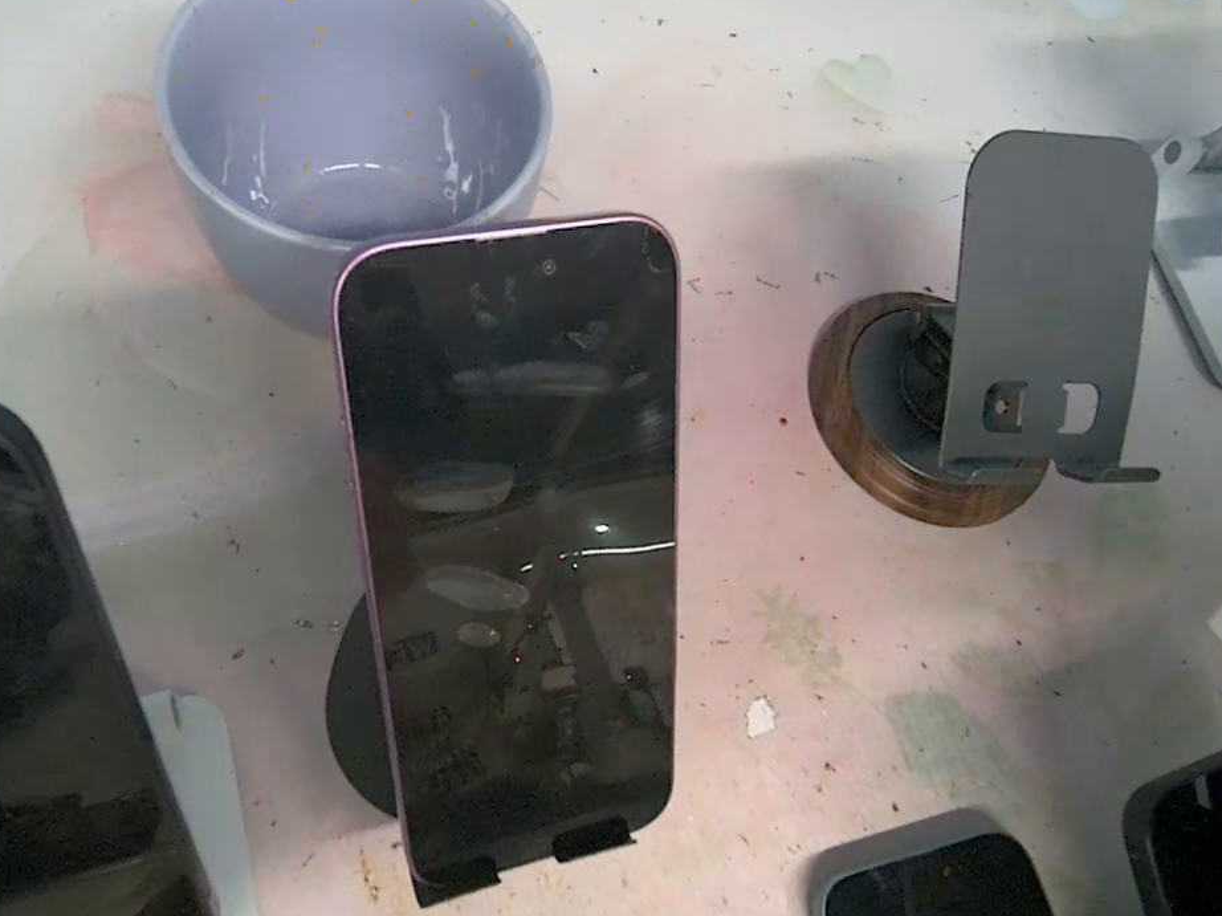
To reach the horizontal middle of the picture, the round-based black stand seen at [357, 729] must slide right.
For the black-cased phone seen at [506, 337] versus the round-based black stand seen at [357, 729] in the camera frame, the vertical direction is up.
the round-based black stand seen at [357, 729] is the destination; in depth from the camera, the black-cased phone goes farther
